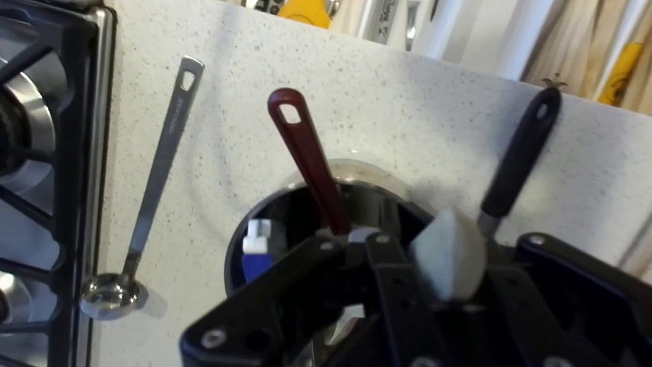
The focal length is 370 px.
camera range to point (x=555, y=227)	367 mm
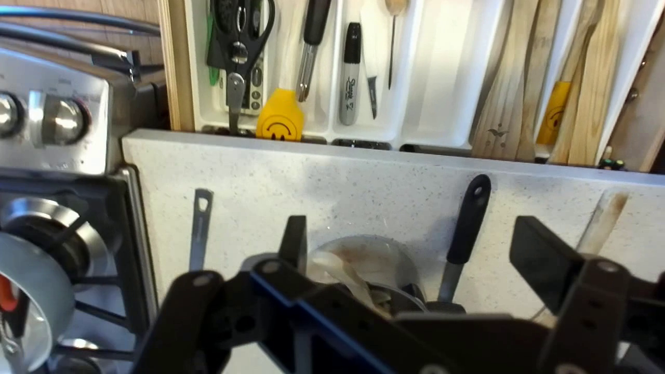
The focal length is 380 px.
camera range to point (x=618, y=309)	89 mm
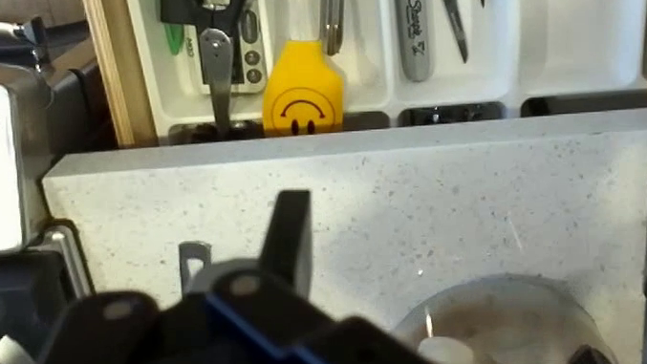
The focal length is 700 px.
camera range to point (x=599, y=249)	461 mm
